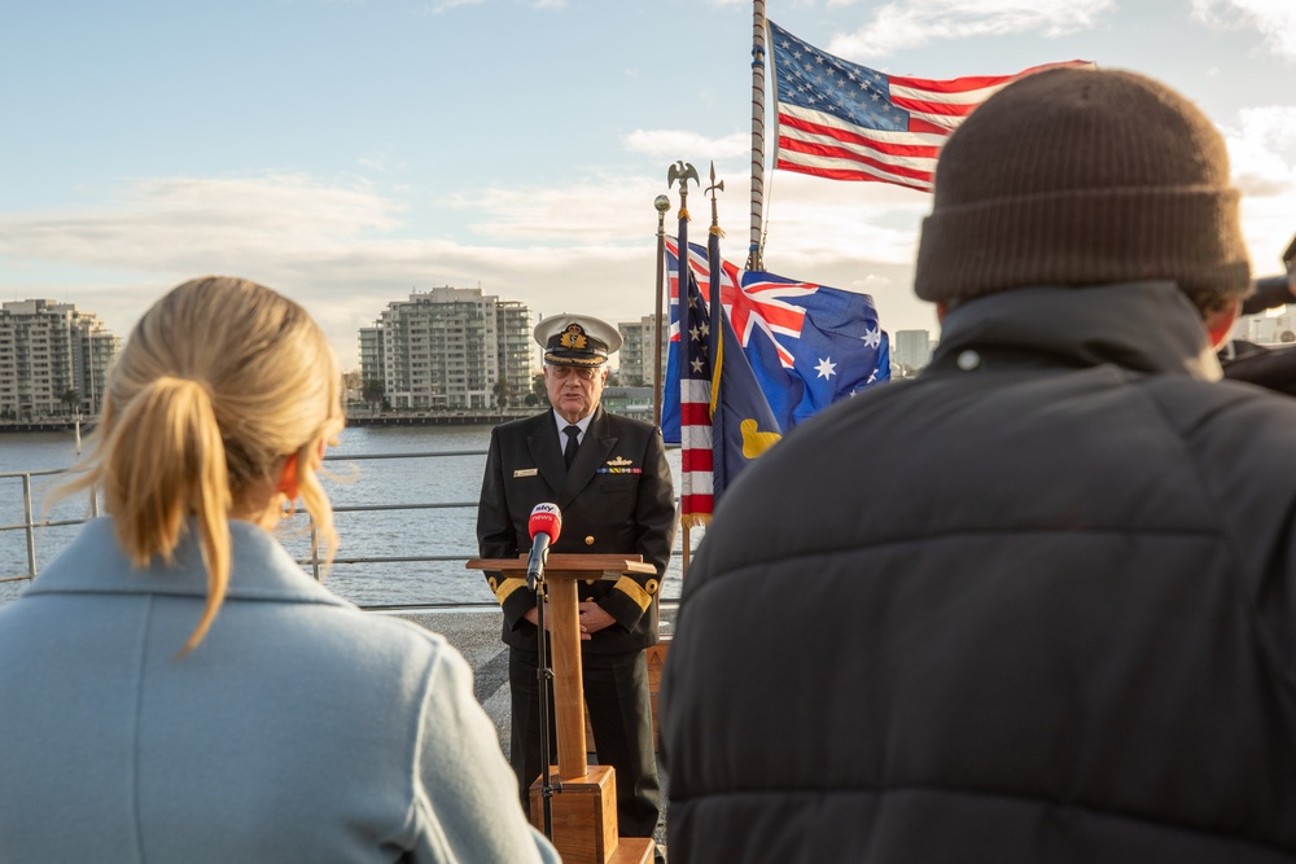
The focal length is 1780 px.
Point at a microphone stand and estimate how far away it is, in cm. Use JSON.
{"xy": [544, 702], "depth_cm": 378.8}
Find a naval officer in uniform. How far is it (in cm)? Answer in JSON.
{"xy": [594, 521], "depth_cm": 483.8}
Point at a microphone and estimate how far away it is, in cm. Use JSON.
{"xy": [542, 539], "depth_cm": 377.7}
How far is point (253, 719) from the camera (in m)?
2.284
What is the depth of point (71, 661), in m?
2.297
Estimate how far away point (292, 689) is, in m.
2.296
